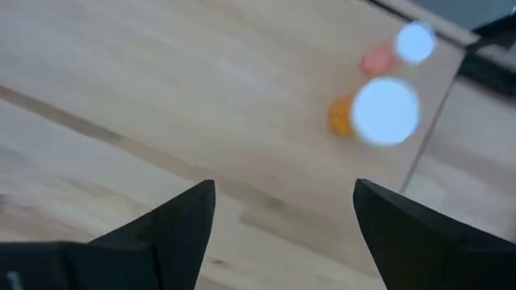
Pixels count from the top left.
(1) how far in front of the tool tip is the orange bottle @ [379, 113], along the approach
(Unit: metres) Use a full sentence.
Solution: Projected onto the approach axis, the distance from the fingertips to the orange bottle @ [379, 113] comes to 0.081 m.
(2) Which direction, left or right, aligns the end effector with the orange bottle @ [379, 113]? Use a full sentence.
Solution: In the photo, the orange bottle @ [379, 113] is found to the right of the gripper.
